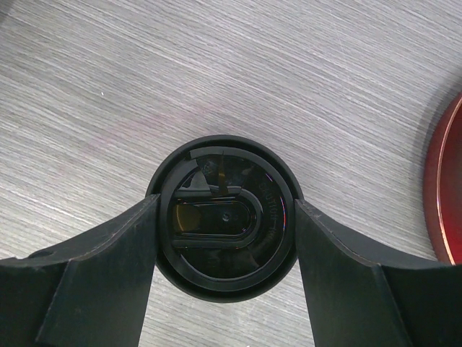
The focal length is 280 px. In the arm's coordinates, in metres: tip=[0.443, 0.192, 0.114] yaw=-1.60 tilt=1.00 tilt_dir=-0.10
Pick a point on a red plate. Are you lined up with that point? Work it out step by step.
Red plate: at (443, 165)
Going straight down, the gripper lands at: (226, 207)
Offset right in the image ≈ 0.202 m
Offset up in the image ≈ 0.037 m
Image right, in the arm's axes = (cos(yaw), sin(yaw)) = (cos(-1.60), sin(-1.60)) = (-0.029, -1.000)
Image up, in the arm's axes = (-sin(yaw), cos(yaw)) = (1.000, -0.029)
Move = offset right × image right + offset up × image up = 0.202 × (-0.029, -1.000) + 0.037 × (1.000, -0.029) = (0.031, -0.203) m
Goal = tip + move = (0.443, 0.192) + (0.031, -0.203) = (0.474, -0.011) m
Distance to move = √(0.031² + (-0.203)²) = 0.205 m
Lined up (within 0.02 m)? 0.205 ≥ 0.02, so no
